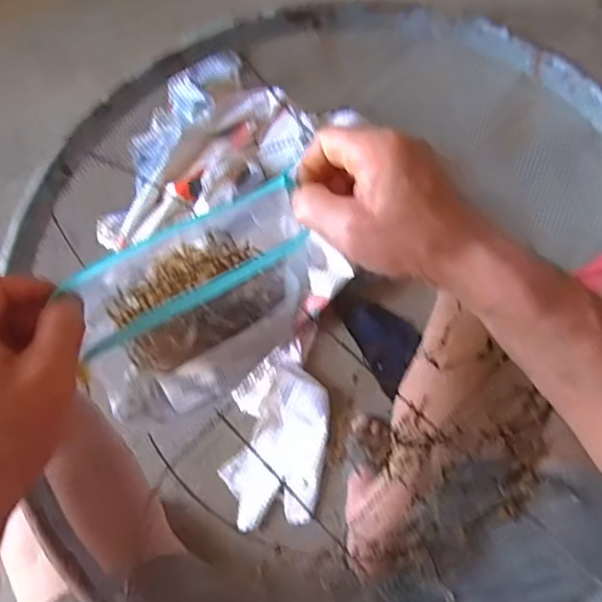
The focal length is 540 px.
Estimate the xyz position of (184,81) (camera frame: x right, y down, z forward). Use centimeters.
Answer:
(-27.9, -52.6, 129.0)

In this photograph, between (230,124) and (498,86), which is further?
(230,124)

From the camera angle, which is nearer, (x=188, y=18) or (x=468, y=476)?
(x=468, y=476)

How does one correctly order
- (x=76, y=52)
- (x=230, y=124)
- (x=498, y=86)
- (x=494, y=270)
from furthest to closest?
(x=76, y=52)
(x=230, y=124)
(x=498, y=86)
(x=494, y=270)

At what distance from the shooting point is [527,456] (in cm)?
42.1

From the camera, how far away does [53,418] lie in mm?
279

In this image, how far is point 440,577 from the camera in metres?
0.392

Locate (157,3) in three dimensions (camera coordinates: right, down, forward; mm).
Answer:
(-447, -926, 1675)

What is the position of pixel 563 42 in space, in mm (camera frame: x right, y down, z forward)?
(779, -767, 1596)

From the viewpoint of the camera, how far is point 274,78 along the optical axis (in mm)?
1364

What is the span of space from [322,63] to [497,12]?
798 millimetres

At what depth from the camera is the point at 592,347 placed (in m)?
0.267

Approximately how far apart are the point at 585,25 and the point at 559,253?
1.390m

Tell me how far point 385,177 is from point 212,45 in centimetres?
26.0

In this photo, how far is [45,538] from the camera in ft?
1.145

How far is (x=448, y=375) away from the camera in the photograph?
0.452 m

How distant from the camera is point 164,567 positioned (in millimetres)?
419

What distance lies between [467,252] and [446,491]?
0.226 m

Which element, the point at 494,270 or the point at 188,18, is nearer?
the point at 494,270

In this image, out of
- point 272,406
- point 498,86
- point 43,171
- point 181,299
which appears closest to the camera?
point 181,299

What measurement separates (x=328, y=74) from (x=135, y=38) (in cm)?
72.0

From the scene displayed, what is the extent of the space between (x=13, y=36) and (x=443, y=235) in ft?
5.789

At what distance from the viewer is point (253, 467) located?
84.9cm
